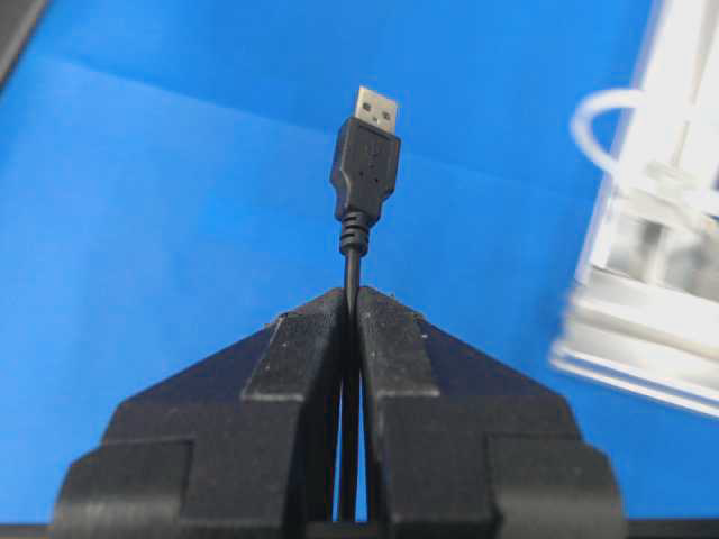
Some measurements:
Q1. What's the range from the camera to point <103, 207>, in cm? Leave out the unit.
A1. 28

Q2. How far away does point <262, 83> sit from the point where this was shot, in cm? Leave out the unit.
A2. 29

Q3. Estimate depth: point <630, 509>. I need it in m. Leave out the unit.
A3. 0.24

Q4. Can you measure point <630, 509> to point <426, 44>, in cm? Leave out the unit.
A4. 19

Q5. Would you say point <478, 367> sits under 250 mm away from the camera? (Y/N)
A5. Y

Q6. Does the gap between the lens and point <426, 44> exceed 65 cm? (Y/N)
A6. N

